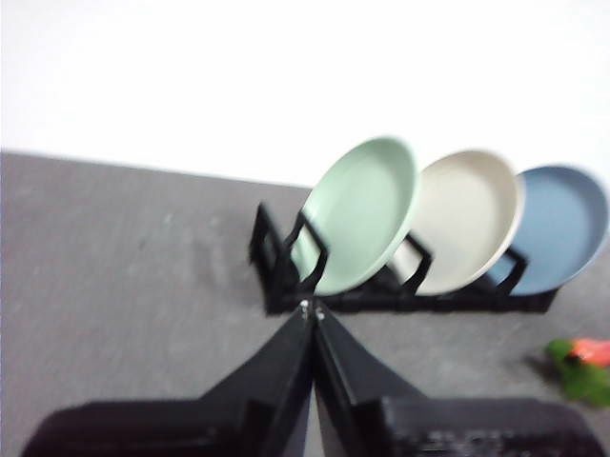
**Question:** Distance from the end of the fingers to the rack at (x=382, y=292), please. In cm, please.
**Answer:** roughly 40.8 centimeters

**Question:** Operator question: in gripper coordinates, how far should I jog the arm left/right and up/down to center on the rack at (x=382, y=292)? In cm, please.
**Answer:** right 8.6 centimeters / down 18.6 centimeters

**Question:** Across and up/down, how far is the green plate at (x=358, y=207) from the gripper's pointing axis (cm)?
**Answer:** right 5.7 centimeters / down 8.7 centimeters

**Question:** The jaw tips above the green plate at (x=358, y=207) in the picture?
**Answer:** no

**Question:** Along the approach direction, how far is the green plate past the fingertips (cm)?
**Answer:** roughly 38.6 centimeters

